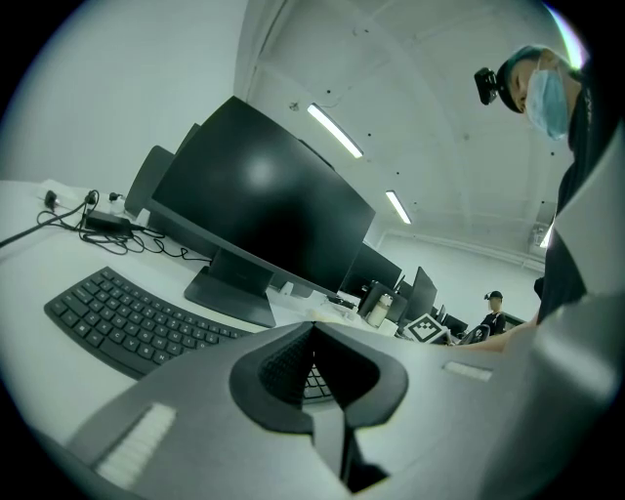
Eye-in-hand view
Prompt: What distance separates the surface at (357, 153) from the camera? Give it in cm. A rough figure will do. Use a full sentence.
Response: The surface at (357, 153) appears at a camera distance of 227cm.

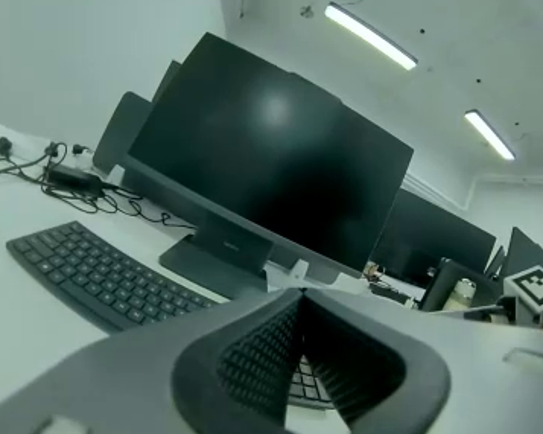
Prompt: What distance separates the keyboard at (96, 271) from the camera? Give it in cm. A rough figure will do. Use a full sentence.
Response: The keyboard at (96, 271) appears at a camera distance of 26cm.

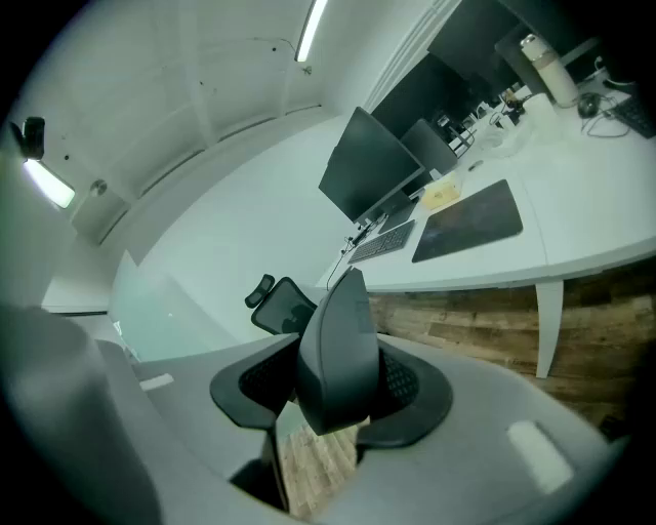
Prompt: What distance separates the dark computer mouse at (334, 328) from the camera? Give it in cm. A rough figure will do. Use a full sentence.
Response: The dark computer mouse at (334, 328) appears at a camera distance of 9cm.

